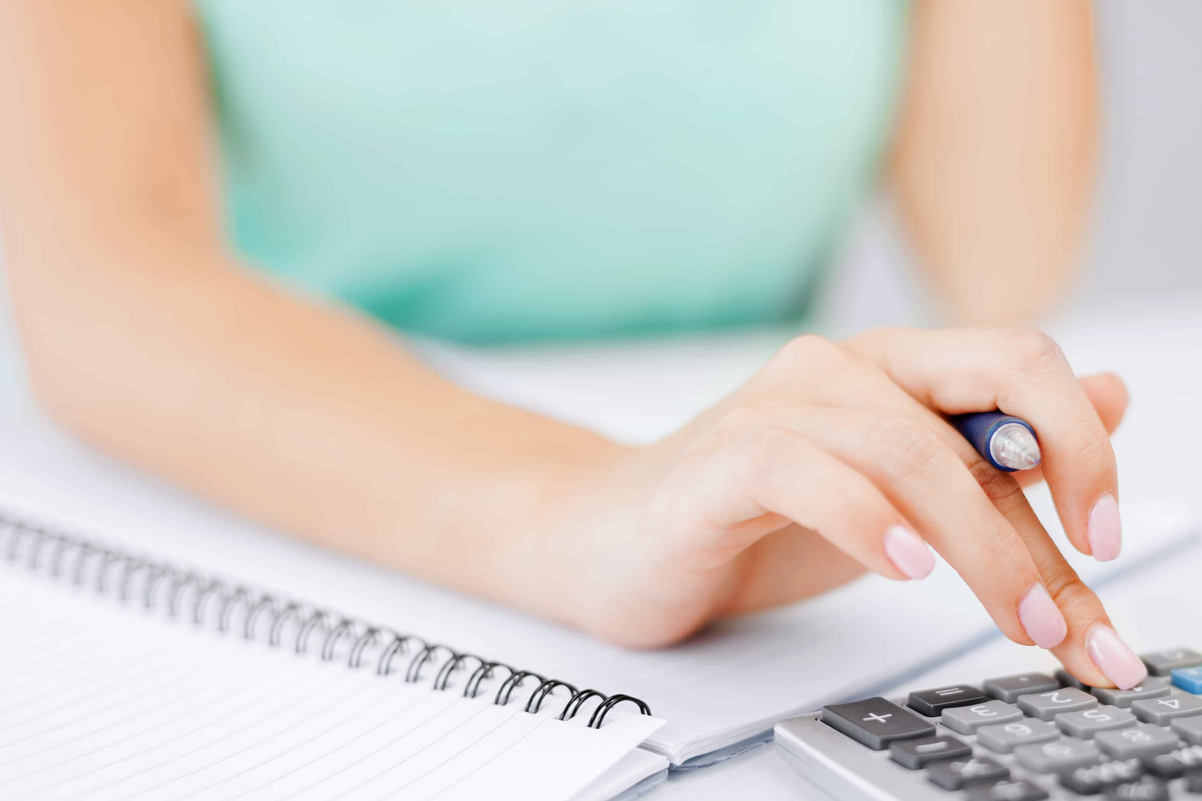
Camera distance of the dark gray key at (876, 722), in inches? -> approximately 12 in
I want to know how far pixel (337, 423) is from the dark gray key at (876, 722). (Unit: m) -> approximately 0.20 m
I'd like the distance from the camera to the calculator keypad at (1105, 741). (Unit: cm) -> approximately 29 cm
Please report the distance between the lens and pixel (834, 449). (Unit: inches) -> approximately 13 in
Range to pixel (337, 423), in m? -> approximately 0.44 m
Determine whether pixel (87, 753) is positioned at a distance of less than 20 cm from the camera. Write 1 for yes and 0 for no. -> 0
